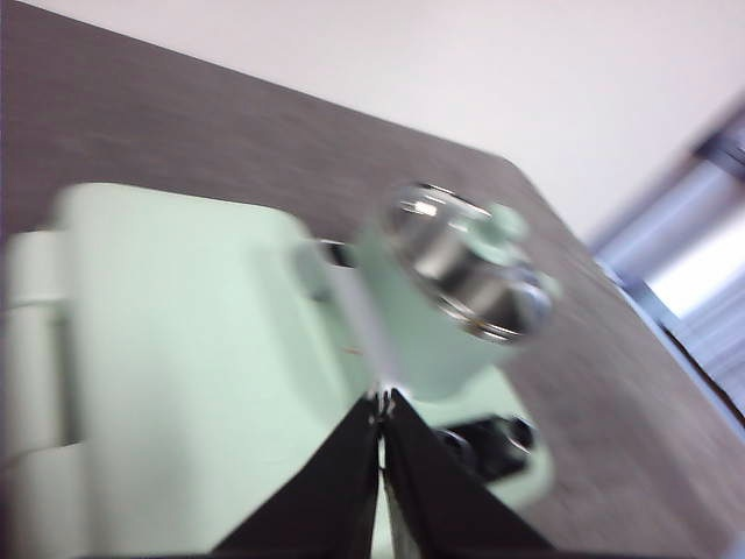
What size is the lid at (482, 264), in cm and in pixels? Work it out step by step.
Physical size ≈ 14.8 cm
Edge pixels: (405, 187), (542, 324)
Size in the image = √((542 - 405)² + (324 - 187)²) = 194 px
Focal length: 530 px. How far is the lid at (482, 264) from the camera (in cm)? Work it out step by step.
Depth = focal length · physical size / size in the image = 530 · 14.8 / 194 = 40.4 cm
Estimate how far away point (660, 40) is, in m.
1.02
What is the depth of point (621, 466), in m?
0.59
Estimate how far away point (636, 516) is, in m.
0.54
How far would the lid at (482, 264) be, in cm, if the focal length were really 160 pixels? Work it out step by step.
Depth = focal length · physical size / size in the image = 160 · 14.8 / 194 = 12.2 cm
